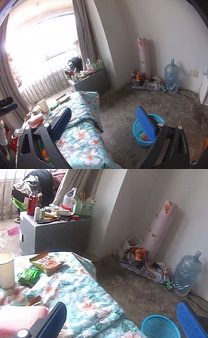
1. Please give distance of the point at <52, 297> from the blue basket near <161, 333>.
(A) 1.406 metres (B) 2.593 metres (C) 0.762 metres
C
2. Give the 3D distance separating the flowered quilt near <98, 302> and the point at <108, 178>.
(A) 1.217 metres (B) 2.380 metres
A
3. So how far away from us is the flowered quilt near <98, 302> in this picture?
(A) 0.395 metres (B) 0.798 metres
A
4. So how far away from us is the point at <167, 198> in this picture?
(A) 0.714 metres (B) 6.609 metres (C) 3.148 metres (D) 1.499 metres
D
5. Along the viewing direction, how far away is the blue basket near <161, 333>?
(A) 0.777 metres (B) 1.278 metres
A
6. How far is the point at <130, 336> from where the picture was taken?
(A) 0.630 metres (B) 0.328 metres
B
